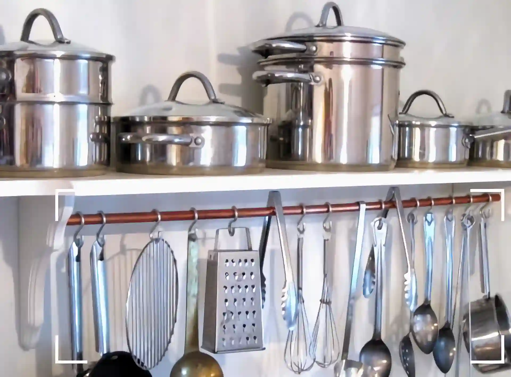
The copper pipe rod sits 1.6m from the camera.
In this image, the depth of the metal whisk at (301, 330) is roughly 1.8m.
Comparing the spot at (22, 188) with the spot at (36, 298), the object at greater depth is the spot at (36, 298).
Depth comparison of the stainless steel pot lid at (191, 109) and the spot at (393, 252): the farther is the spot at (393, 252).
The picture puts the spot at (349, 103) at a depth of 1.5m.
